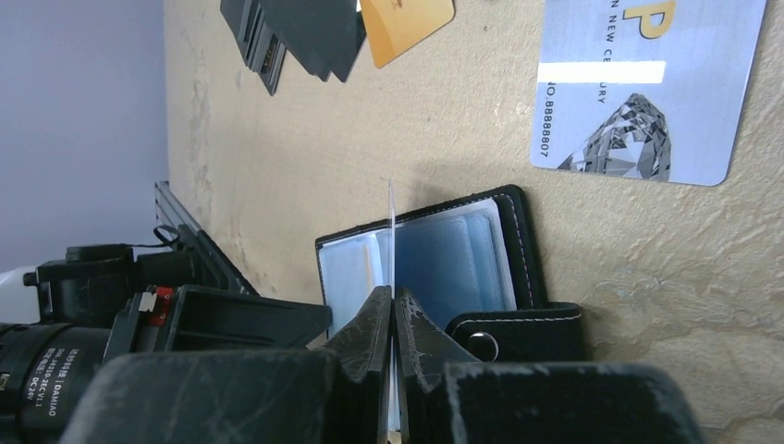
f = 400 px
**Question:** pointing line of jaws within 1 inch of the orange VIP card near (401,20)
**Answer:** no

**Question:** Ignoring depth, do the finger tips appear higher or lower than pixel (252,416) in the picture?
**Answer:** Higher.

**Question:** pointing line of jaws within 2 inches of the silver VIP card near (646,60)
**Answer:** no

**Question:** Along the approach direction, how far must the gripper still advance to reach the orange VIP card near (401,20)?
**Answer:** Approximately 10.6 centimetres.

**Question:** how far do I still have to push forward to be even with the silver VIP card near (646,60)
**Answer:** 2.1 centimetres.

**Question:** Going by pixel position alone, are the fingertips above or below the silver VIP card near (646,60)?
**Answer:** Below.

